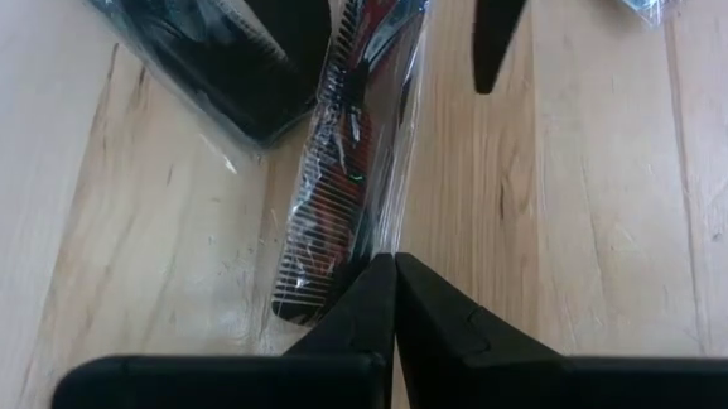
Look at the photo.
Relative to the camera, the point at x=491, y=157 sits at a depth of 10.9 centimetres.
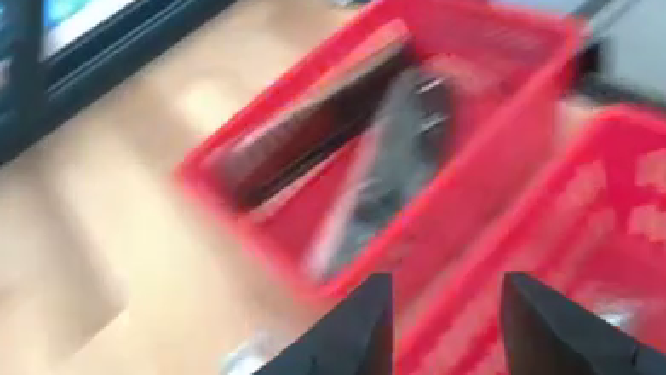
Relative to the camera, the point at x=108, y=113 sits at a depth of 43.5 centimetres.
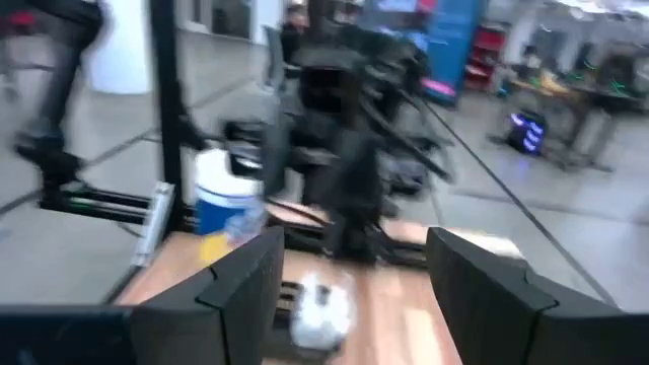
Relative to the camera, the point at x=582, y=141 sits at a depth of 406.0 centimetres.
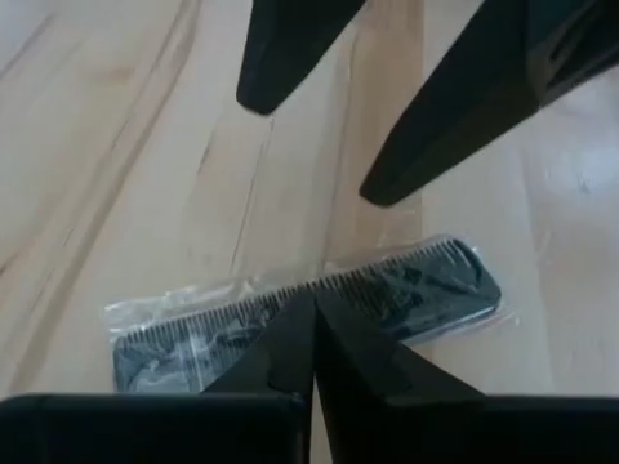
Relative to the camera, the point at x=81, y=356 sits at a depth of 11.8 centimetres.
